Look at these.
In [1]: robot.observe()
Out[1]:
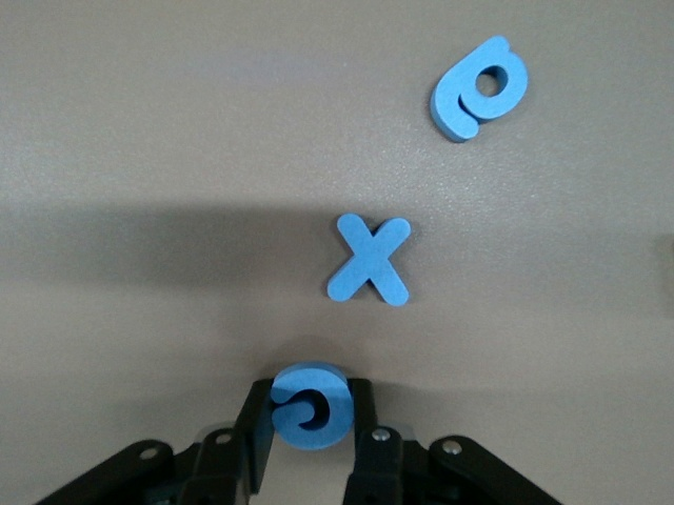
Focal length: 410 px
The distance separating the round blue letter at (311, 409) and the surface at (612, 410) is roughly 115 millimeters.
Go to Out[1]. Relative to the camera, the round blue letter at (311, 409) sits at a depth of 147 millimeters.
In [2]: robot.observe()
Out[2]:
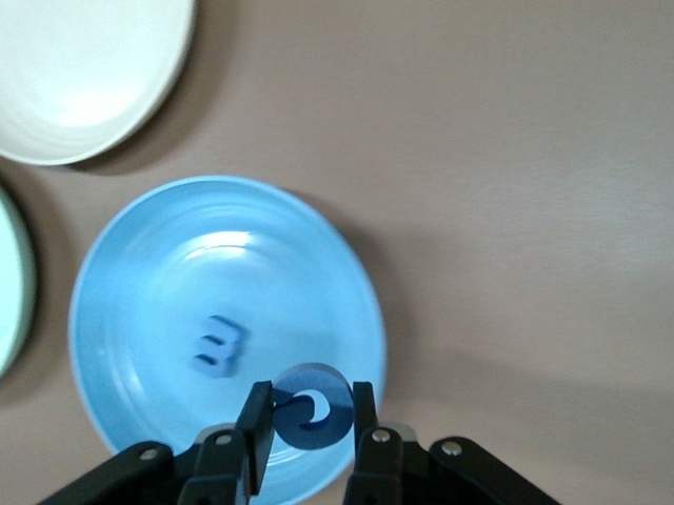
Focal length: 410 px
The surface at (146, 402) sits 270 millimeters from the camera.
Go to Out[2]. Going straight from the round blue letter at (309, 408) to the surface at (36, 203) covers 277 millimeters.
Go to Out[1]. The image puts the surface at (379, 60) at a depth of 143 millimeters.
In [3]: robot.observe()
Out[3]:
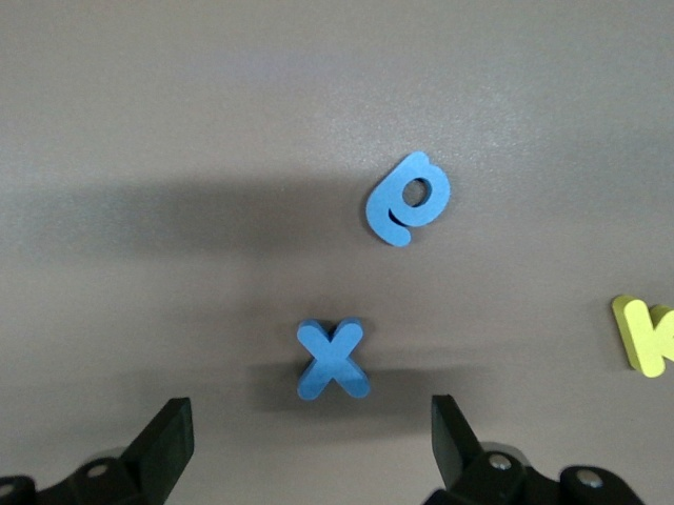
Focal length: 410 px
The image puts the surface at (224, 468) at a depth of 175 millimeters.
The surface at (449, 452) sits 124 millimeters from the camera.
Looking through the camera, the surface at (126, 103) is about 152 millimeters away.
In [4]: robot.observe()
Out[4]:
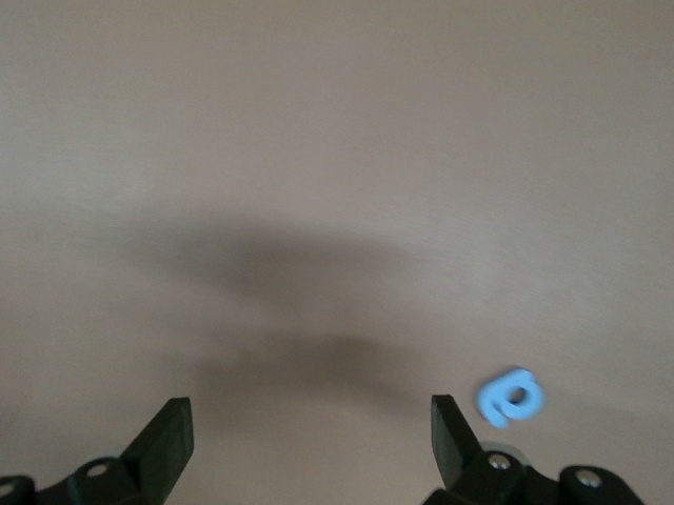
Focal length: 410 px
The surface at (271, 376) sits 240 millimeters from the camera.
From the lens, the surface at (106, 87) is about 255 millimeters away.
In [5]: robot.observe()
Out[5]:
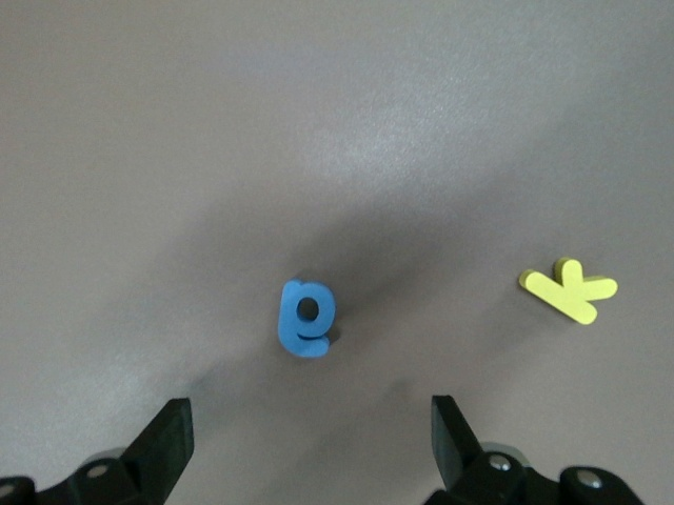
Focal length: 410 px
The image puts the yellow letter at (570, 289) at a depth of 167 millimeters.
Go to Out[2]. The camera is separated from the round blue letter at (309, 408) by 143 millimeters.
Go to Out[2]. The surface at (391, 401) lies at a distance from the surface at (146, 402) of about 162 millimeters.
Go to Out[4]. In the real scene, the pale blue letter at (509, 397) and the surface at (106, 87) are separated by 305 millimeters, point to point.
